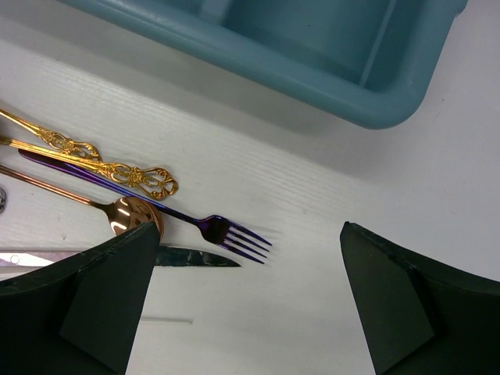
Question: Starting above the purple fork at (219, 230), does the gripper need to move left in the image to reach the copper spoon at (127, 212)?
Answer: Yes.

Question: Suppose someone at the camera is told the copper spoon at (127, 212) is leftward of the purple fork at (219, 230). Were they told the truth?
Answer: Yes.

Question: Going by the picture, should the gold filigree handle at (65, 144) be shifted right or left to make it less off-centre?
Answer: Right.

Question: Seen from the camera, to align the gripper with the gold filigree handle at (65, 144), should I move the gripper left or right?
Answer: Left.

